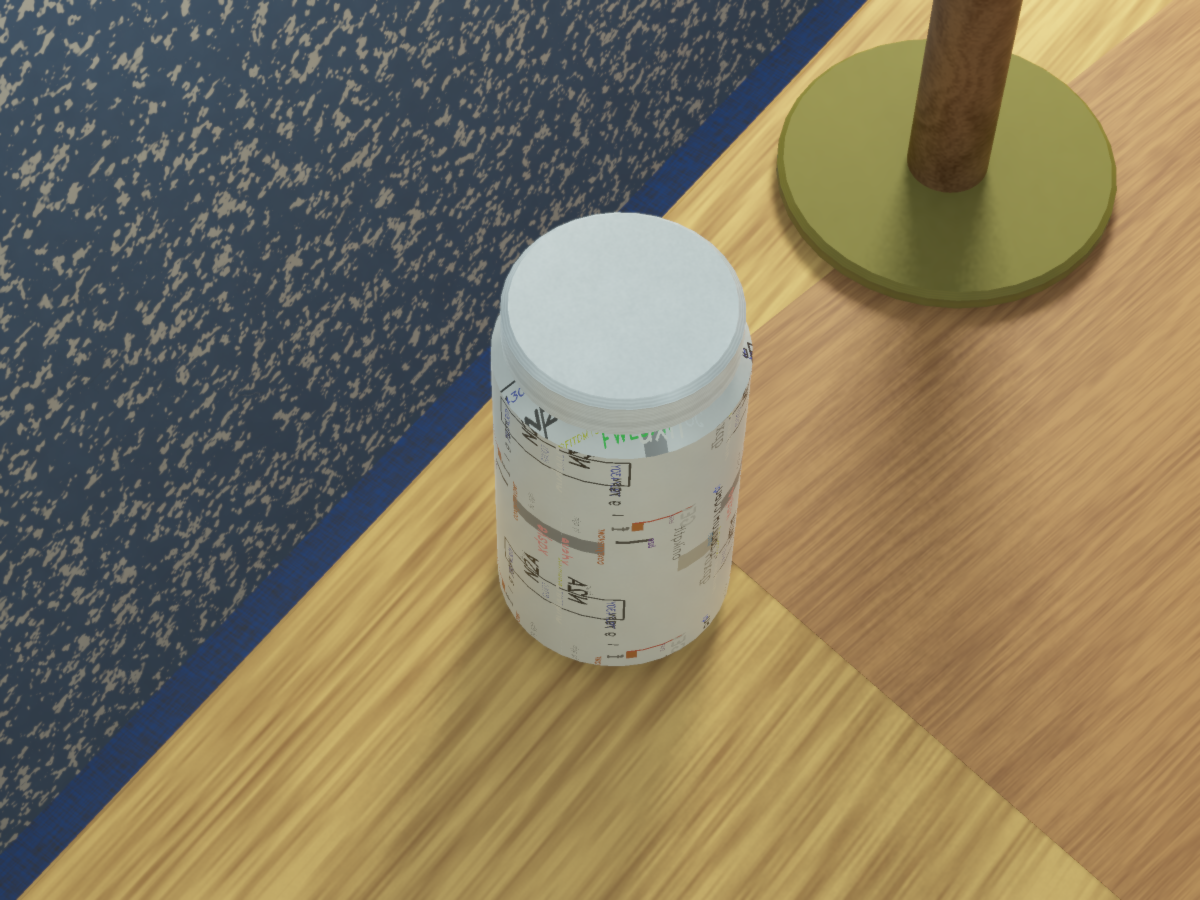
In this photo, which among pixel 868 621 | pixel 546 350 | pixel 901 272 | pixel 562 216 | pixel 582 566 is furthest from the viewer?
pixel 562 216

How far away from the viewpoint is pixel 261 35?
1.198 metres

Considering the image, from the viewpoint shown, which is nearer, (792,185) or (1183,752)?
(1183,752)

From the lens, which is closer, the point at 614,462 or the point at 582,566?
the point at 614,462

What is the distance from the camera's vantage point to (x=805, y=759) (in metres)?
0.760

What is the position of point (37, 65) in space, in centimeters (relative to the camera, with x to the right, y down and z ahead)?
(-22.5, -15.4, 106.8)

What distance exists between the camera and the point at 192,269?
125.7 cm

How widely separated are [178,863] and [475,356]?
870 millimetres

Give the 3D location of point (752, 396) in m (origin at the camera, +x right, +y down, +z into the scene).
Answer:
(0.047, -0.017, 0.830)

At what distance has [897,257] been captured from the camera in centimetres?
85.1

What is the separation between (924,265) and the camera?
0.849 meters

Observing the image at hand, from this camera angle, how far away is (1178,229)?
869mm

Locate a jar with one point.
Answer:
(618, 436)

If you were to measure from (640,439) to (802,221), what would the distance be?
0.661ft

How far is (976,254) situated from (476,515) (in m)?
0.183

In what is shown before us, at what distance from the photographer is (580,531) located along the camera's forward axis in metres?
0.711

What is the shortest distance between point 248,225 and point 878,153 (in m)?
0.481

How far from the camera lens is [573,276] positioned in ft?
2.253
